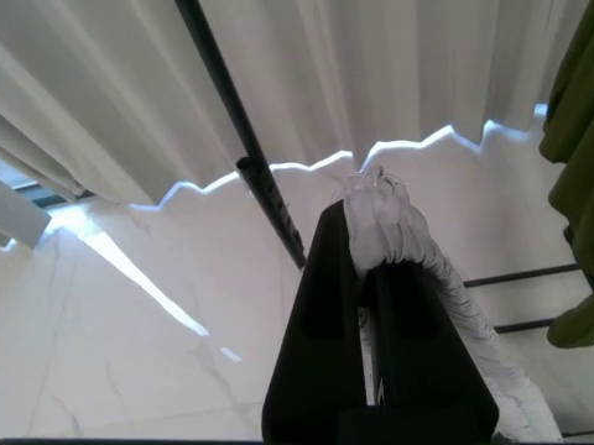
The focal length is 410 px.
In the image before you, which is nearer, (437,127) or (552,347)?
(552,347)

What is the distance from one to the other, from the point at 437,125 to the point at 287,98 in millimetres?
544

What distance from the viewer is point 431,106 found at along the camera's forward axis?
1.33 m

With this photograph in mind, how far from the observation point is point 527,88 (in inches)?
48.00

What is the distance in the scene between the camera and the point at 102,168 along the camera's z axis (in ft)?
4.74

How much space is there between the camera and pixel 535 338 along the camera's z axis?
1008mm

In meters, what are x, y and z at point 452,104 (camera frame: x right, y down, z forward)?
(0.524, -0.399, 1.332)

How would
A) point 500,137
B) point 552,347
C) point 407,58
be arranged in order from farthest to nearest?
point 500,137
point 407,58
point 552,347

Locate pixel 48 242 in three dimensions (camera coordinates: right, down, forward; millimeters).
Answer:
(-962, 80, 1611)

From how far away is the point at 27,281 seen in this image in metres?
1.53

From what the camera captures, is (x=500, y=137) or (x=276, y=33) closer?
(x=276, y=33)

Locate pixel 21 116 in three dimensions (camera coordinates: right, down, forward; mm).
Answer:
(-833, -321, 1260)

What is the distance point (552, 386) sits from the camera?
0.94 metres

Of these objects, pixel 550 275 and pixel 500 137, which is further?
pixel 500 137

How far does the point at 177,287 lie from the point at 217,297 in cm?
15.5

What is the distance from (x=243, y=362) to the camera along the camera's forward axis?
1.17 metres

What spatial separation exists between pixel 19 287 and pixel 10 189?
0.36 meters

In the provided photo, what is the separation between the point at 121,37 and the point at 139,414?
3.403 ft

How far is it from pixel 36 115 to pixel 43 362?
0.78 meters

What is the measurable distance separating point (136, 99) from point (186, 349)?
775mm

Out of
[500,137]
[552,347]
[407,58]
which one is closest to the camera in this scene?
[552,347]

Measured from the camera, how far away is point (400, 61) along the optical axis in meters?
1.19

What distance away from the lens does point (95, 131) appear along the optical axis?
130.8cm
